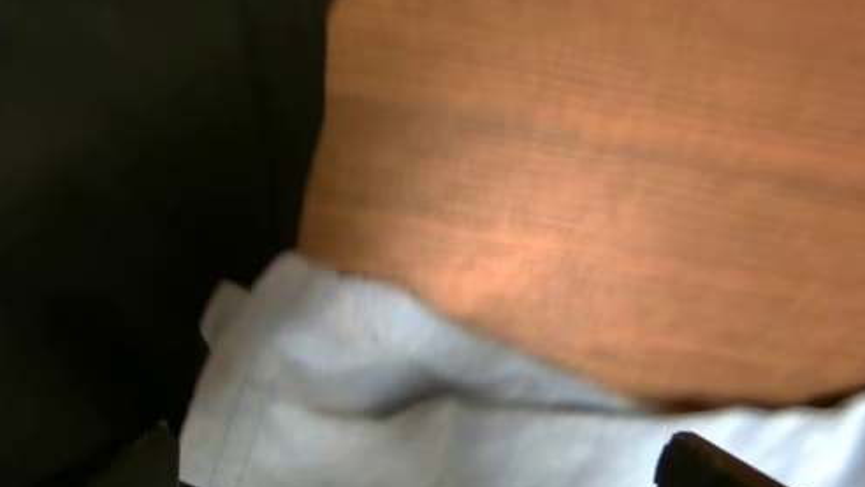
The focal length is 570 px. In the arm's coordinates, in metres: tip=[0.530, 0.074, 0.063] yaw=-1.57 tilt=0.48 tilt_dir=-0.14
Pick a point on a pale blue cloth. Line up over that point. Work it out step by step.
Pale blue cloth: pixel (398, 445)
Where the gripper would land: (402, 381)
Gap right in the picture: about -0.001 m
Gap up in the picture: about -0.015 m
Picture right, in the arm's axes = (cos(yaw), sin(yaw)) = (cos(-1.57), sin(-1.57)) = (0.001, -1.000)
Picture up, in the arm's axes = (-sin(yaw), cos(yaw)) = (1.000, 0.001)
Move = gap right * picture right + gap up * picture up = -0.001 * (0.001, -1.000) + (-0.015) * (1.000, 0.001) = (-0.015, 0.001) m
Goal = tip + move = (0.530, 0.074) + (-0.015, 0.001) = (0.515, 0.075) m
Length of the move = sqrt((-0.015)^2 + 0.001^2) = 0.015 m
Lined up before the move (within 0.02 m)? 0.015 < 0.02, so yes
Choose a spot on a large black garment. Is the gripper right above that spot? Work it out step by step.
Large black garment: pixel (90, 65)
Where the gripper would land: (402, 381)
Gap right in the picture: about -0.078 m
Gap up in the picture: about 0.079 m
Picture right, in the arm's axes = (cos(yaw), sin(yaw)) = (cos(-1.57), sin(-1.57)) = (0.001, -1.000)
Picture up, in the arm's axes = (-sin(yaw), cos(yaw)) = (1.000, 0.001)
Move = gap right * picture right + gap up * picture up = -0.078 * (0.001, -1.000) + 0.079 * (1.000, 0.001) = (0.079, 0.078) m
Goal = tip + move = (0.530, 0.074) + (0.079, 0.078) = (0.609, 0.152) m
Length of the move = sqrt(0.079^2 + 0.078^2) = 0.111 m
Lined up (within 0.02 m)? 0.111 >= 0.02, so no
